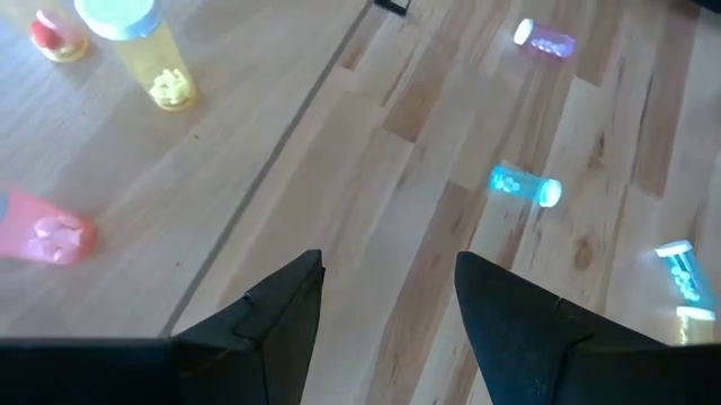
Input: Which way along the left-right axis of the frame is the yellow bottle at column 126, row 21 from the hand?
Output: Left.
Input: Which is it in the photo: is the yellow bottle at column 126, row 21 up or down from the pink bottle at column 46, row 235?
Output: Up.
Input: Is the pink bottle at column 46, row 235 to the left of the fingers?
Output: Yes.
